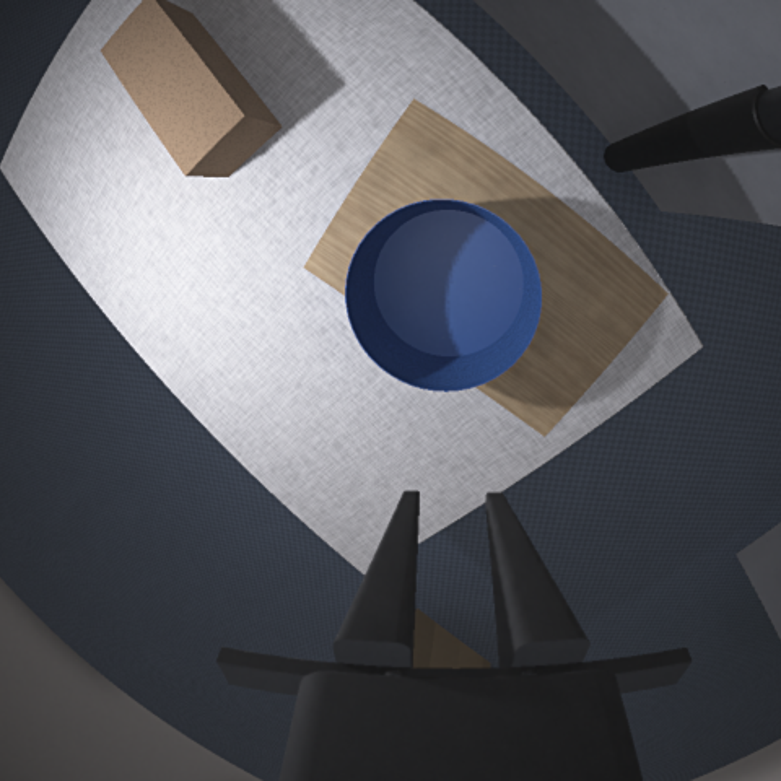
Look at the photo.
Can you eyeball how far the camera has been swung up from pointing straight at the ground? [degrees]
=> 25
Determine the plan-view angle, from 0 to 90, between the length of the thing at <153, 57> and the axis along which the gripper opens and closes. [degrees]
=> 54
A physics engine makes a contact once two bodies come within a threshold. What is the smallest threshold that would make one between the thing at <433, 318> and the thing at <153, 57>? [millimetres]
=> 195
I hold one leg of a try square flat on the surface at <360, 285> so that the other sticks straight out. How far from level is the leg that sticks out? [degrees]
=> 8
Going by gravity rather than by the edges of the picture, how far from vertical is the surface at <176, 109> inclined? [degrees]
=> 90
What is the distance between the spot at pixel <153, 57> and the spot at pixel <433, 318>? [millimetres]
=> 496
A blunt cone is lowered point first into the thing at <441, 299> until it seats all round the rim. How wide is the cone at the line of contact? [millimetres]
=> 210
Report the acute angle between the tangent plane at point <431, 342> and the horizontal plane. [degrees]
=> 0
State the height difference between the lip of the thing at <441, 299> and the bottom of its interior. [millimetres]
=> 89
